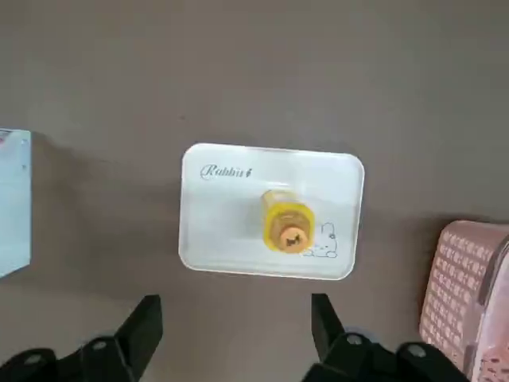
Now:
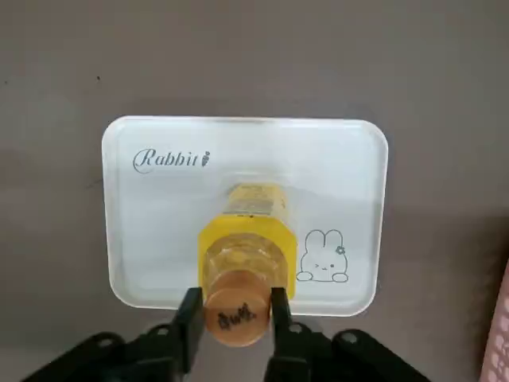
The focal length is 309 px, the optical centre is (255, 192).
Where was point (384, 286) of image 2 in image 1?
[359, 261]
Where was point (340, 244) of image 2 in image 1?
[332, 232]
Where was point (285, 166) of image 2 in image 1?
[299, 180]
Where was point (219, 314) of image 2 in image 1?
[287, 239]
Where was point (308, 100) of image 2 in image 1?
[316, 140]
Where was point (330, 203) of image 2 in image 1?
[327, 205]
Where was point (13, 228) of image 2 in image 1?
[114, 213]
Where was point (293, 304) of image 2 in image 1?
[300, 270]
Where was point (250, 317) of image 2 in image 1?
[298, 241]
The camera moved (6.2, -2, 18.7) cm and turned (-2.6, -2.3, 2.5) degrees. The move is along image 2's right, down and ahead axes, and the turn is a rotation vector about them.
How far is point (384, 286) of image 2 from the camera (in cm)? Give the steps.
Match in image 1: (359, 261)
Lens distortion: small
Corrected for the turn = (359, 261) rotated by (2.6, 2.3, -2.5) degrees = (375, 242)
Parallax in y = 242 - 286 = -44 px
Pixels from centre = 242 - 192 = 50 px
Depth = (focal length * move down - pixels from centre * move ahead) / parallax = (309 * (-2) - 50 * 18.7) / (-44) = (-618 - 935) / (-44) = -1553 / (-44) = 35.3 cm
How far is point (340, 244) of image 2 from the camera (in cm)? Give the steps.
Match in image 1: (332, 232)
Lens distortion: small
Corrected for the turn = (332, 232) rotated by (2.6, 2.3, -2.5) degrees = (346, 214)
Parallax in y = 214 - 244 = -30 px
Pixels from centre = 214 - 192 = 22 px
Depth = (focal length * move down - pixels from centre * move ahead) / parallax = (309 * (-2) - 22 * 18.7) / (-30) = (-618 - 411.4) / (-30) = -1029.4 / (-30) = 34.3 cm
